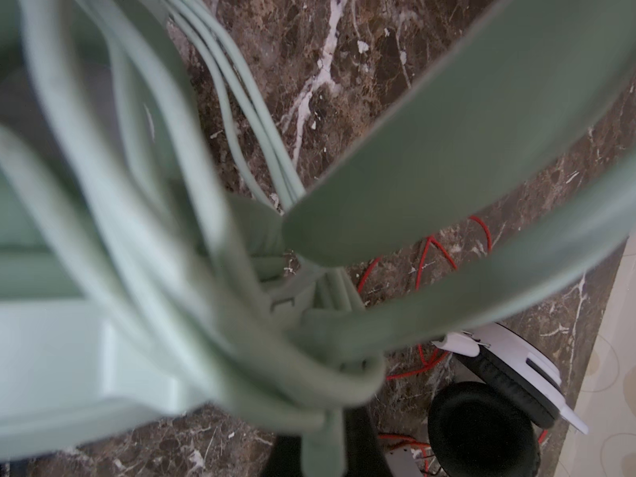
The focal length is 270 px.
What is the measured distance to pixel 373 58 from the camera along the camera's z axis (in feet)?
0.707

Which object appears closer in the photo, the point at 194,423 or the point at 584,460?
the point at 194,423

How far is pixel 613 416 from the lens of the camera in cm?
41.1

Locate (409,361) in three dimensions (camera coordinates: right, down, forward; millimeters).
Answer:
(100, 126, 291)

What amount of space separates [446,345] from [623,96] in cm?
41.0

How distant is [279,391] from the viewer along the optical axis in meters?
0.066

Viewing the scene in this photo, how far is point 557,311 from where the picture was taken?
0.376 meters

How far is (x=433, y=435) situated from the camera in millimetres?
283

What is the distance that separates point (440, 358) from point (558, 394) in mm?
103

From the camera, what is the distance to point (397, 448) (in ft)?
0.998

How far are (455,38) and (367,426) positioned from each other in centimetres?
29.8

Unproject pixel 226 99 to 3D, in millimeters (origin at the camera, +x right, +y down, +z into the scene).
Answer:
(-62, -89, 183)

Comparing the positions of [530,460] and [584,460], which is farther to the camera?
[584,460]

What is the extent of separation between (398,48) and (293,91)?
101 mm

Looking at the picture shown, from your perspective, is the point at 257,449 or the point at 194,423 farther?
the point at 257,449

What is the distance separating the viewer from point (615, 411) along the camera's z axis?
40.9 cm

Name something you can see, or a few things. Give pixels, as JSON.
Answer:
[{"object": "pale green cable", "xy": [227, 107]}]

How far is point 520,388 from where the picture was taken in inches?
8.91
